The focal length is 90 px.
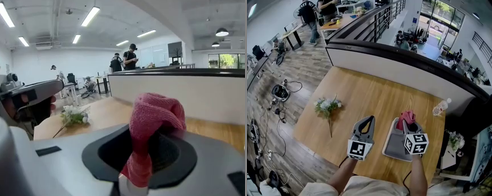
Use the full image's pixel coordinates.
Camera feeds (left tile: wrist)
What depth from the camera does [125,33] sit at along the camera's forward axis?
4.440m

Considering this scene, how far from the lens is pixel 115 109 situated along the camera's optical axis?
69.4 cm

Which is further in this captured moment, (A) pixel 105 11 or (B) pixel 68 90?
(B) pixel 68 90

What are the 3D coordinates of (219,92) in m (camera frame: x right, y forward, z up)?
(0.433, 0.243, 0.002)

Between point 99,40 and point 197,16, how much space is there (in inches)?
235.71

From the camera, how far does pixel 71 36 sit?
13.534 feet

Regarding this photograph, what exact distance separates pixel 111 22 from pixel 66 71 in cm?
392.7

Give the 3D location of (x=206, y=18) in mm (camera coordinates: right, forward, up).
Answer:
(3702, 1668, 3531)

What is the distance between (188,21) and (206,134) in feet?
16.703

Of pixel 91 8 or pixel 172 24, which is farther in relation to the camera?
pixel 91 8

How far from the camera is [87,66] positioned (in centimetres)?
543.7

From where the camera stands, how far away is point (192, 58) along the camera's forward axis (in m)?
3.963

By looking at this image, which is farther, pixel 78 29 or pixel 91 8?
pixel 78 29

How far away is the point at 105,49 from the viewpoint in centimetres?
576.9

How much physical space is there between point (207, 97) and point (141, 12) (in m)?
4.244

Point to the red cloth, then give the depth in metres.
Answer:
[150, 123], 0.083 metres

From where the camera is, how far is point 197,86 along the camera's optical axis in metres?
0.320

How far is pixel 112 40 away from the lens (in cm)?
548.8
